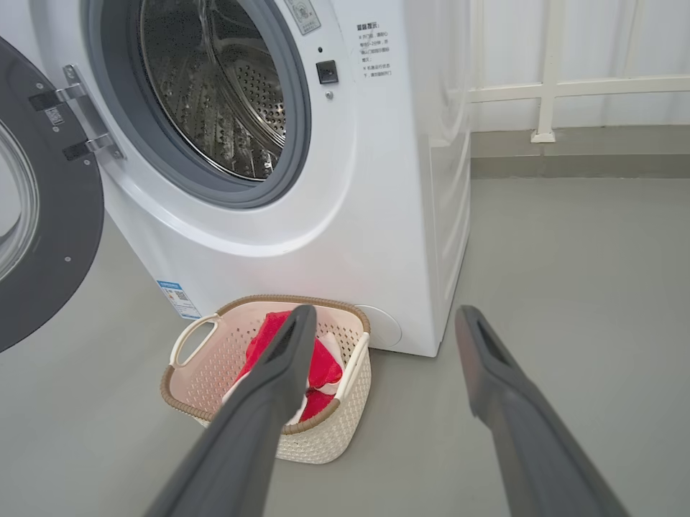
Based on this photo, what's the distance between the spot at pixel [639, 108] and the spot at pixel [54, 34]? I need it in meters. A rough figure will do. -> 1.57 m
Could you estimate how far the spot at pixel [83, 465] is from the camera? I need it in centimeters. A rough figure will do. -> 63 cm
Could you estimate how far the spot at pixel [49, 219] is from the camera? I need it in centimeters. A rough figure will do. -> 56 cm
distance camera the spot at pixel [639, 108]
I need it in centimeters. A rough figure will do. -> 116 cm
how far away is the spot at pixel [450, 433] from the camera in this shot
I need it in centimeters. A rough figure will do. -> 52 cm
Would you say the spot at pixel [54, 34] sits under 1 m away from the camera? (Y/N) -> Y
